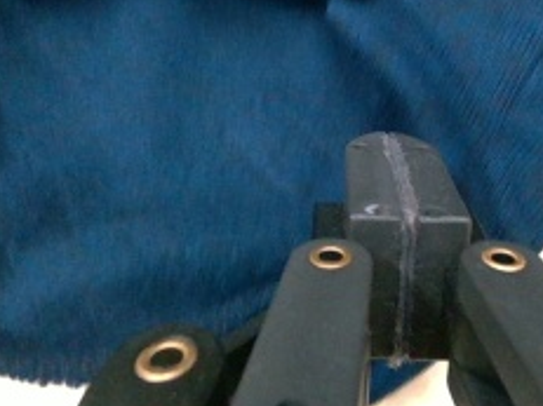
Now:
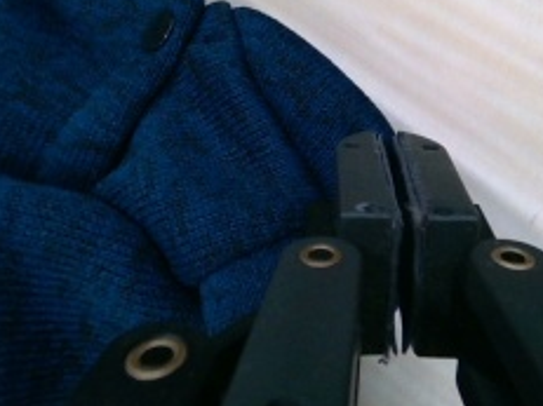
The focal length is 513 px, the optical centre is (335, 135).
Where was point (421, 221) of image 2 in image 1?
on the gripper
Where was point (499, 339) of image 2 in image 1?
on the gripper
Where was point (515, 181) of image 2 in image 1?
out of view
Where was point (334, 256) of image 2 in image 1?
on the gripper
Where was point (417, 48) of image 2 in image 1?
out of view
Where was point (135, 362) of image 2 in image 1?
on the gripper
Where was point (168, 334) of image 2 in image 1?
on the gripper
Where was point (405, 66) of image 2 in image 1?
out of view
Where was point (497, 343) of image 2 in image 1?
on the gripper
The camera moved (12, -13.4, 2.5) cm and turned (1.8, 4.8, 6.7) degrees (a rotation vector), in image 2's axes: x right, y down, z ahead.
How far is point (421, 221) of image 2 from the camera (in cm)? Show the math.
Same point in image 1: it moves with the camera, so can't triangulate
Estimated depth ≈ 7.6 cm
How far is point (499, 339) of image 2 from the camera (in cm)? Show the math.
Same point in image 1: it moves with the camera, so can't triangulate
Estimated depth ≈ 5.8 cm
